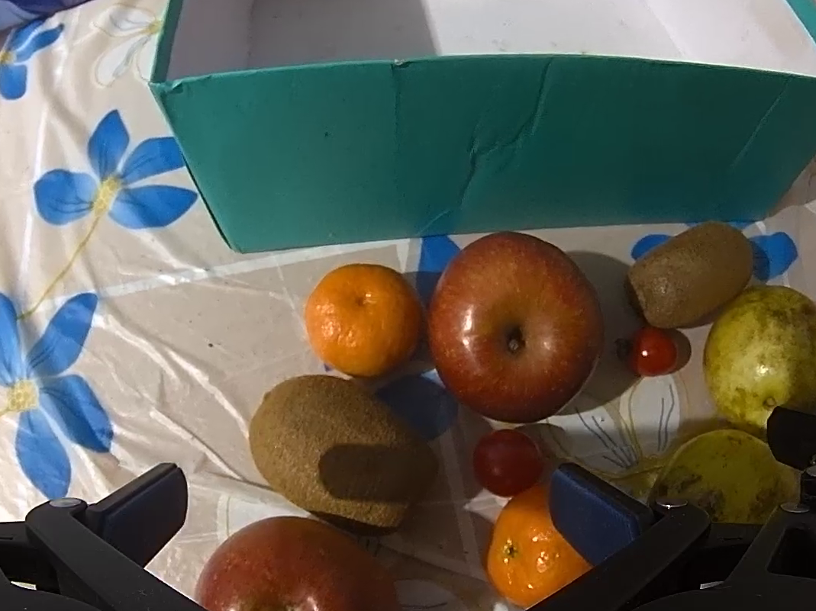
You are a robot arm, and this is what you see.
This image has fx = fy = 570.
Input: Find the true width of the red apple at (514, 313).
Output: Approximately 6.2 cm
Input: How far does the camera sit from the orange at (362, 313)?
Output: Approximately 20.8 cm
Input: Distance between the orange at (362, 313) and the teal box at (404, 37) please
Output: Approximately 19.4 cm
